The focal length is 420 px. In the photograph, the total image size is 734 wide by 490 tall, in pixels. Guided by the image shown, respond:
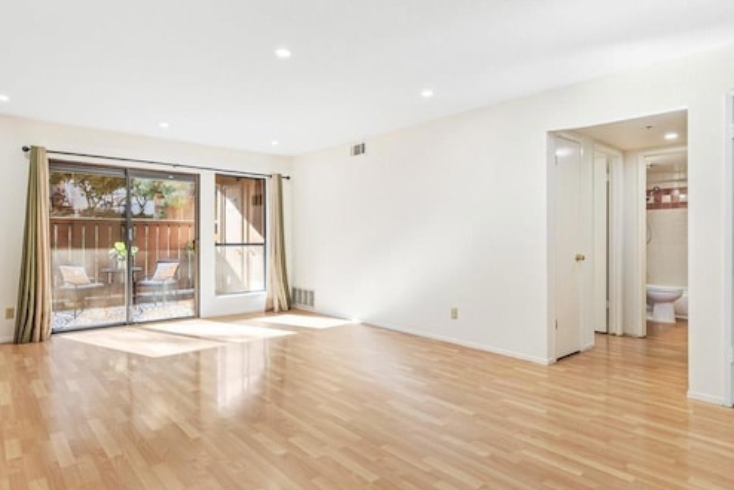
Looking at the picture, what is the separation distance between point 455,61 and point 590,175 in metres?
2.41

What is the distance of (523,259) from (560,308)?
617 millimetres

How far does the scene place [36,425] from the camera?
2.60 meters

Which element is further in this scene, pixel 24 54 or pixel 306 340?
pixel 306 340

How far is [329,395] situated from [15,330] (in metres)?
4.01

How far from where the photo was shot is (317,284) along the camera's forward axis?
272 inches

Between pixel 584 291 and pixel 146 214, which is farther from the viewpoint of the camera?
pixel 146 214

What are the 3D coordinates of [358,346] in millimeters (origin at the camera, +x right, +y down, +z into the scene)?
(-110, 1133, 4783)

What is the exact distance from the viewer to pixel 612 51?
131 inches

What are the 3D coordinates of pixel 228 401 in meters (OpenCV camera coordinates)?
(-1.04, 1.16, 3.10)

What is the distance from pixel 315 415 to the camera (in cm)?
292

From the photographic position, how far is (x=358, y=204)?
242 inches

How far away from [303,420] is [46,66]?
11.3 ft

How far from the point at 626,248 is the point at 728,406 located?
2.50 metres

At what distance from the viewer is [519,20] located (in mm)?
2782

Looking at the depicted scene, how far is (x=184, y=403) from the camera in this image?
120 inches

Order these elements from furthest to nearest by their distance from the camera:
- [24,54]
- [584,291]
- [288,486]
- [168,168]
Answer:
[168,168] > [584,291] > [24,54] > [288,486]

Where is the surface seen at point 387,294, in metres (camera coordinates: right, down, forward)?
(0.25, 0.67, 5.79)

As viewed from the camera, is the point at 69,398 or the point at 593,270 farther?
the point at 593,270

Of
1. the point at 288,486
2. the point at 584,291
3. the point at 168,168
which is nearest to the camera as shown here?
the point at 288,486

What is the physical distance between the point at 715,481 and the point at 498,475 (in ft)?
3.45

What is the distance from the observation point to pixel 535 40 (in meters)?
3.09

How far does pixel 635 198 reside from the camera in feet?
17.7
